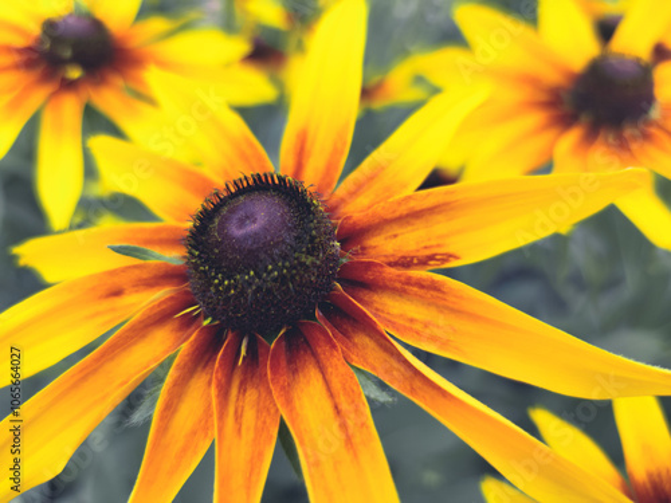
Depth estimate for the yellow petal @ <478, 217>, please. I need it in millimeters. The yellow petal @ <478, 217> sits about 117 mm away.
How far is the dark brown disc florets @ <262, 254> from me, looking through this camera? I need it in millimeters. 119 mm from the camera.
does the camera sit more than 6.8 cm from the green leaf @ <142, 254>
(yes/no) Yes
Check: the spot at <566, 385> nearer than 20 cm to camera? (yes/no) Yes
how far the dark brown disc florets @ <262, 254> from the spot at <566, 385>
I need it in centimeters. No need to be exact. I'd say 4 cm.
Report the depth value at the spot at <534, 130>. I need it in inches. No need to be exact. Around 6 in.
